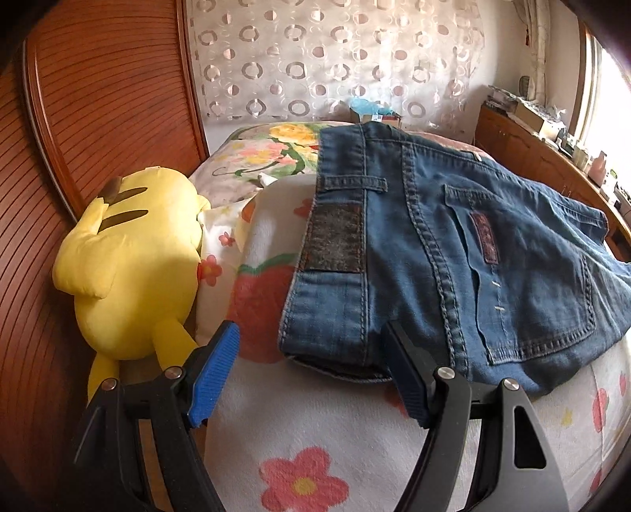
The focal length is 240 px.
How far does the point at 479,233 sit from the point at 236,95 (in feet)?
6.54

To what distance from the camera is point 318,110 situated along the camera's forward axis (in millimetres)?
1609

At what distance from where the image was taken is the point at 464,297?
123 mm

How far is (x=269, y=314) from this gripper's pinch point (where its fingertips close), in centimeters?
3.0

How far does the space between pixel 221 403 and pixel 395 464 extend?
98 mm

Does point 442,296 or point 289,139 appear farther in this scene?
point 289,139

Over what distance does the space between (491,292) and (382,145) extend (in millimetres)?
142

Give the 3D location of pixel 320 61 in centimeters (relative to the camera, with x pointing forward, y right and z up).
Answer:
(130.8, 7.7, 146.6)

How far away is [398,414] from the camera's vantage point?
0.11 m

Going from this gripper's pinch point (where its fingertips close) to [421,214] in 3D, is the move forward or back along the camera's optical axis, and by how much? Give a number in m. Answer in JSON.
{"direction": "forward", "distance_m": 0.026}

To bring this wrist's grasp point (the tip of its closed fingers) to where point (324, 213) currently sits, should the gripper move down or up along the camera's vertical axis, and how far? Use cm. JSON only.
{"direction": "up", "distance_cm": 6.9}

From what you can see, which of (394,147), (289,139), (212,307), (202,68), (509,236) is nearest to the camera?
(509,236)

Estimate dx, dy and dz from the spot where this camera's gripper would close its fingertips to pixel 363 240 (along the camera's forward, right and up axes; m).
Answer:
(0.016, 0.033, 0.049)

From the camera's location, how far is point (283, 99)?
1536 millimetres

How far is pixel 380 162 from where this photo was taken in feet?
0.57

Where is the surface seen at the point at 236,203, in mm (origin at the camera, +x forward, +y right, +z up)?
(476, -151, 124)

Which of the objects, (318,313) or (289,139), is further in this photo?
(289,139)

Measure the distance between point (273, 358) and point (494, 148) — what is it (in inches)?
87.32

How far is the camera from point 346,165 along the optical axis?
0.17 metres

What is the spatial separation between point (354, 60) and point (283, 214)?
6.046 ft

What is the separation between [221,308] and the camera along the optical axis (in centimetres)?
36.4

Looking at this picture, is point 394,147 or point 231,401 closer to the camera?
point 231,401

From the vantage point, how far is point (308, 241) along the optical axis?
0.15 m

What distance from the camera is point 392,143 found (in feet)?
0.59

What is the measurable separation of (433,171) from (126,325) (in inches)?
14.79

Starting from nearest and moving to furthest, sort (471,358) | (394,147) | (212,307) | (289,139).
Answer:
(471,358), (394,147), (212,307), (289,139)

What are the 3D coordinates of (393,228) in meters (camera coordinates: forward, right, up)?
(0.151, 0.054, 0.023)
